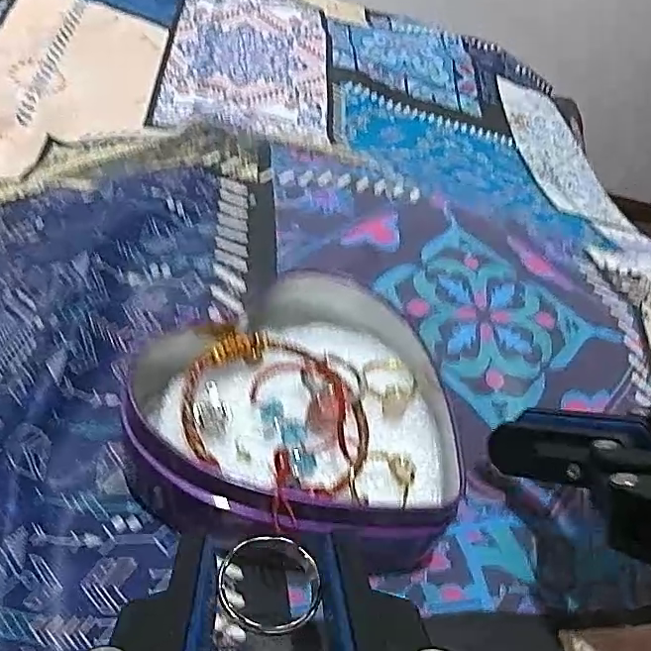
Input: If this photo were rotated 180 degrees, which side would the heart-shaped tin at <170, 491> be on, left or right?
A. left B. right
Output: B
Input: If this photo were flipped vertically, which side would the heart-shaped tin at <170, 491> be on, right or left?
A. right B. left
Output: B
